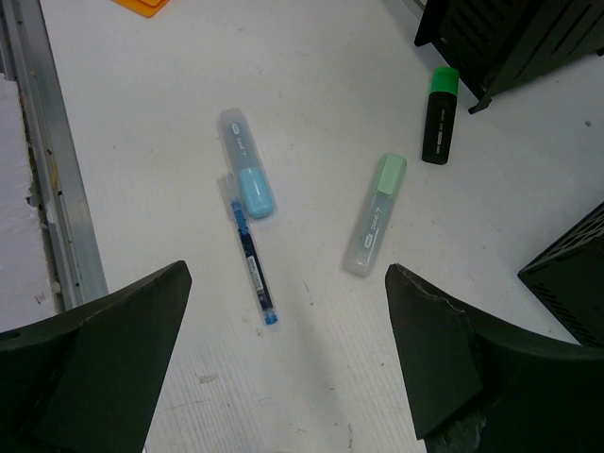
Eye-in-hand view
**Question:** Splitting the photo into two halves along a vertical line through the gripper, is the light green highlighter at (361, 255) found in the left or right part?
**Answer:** right

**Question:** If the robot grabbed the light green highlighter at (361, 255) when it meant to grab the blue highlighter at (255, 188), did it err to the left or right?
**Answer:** right

